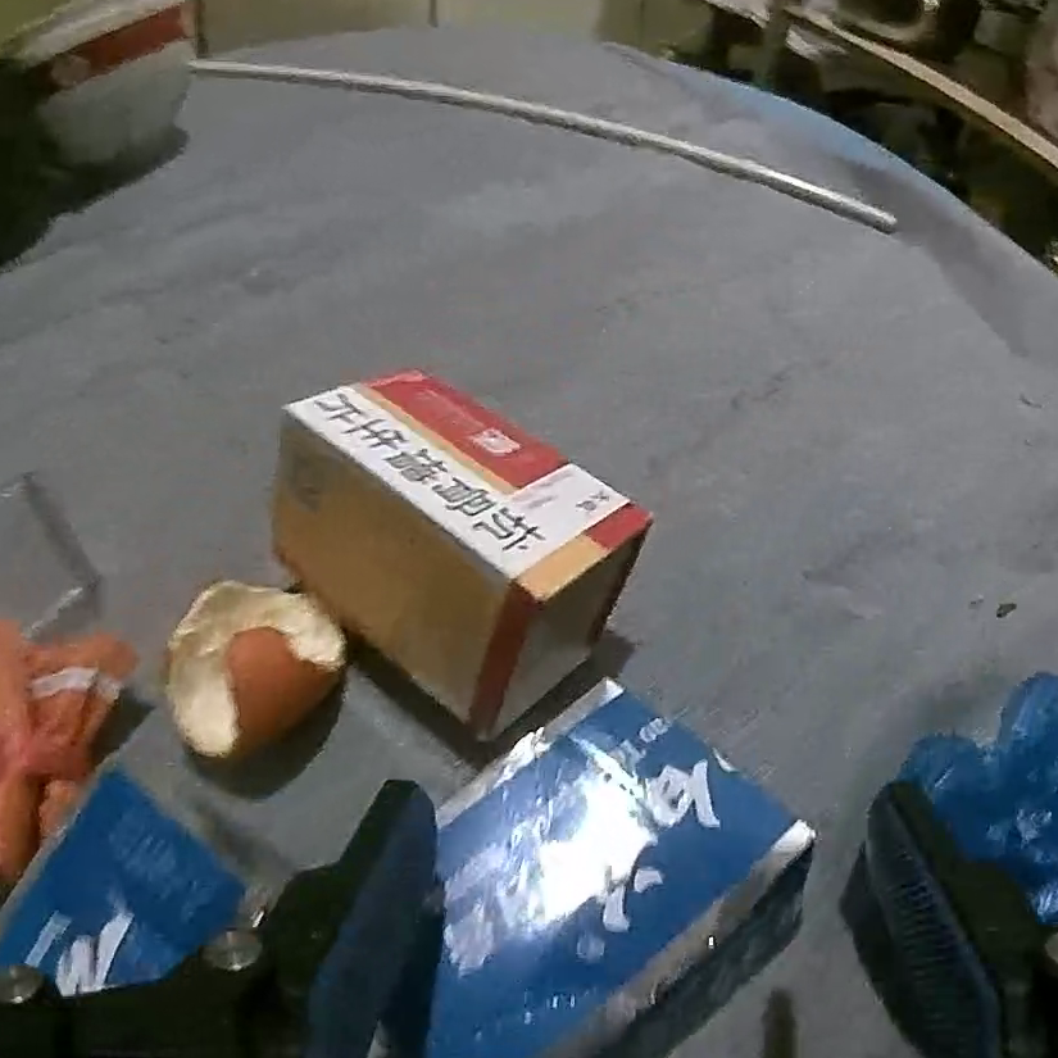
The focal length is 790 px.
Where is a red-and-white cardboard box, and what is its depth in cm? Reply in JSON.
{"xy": [457, 546], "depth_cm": 15.6}
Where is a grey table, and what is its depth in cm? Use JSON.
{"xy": [777, 354], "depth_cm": 29.7}
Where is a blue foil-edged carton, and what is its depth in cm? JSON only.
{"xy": [611, 906], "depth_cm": 13.6}
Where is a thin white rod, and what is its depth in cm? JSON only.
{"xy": [548, 117], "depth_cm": 39.9}
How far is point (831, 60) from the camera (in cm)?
97.7
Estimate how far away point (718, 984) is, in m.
0.154
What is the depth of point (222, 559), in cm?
20.9
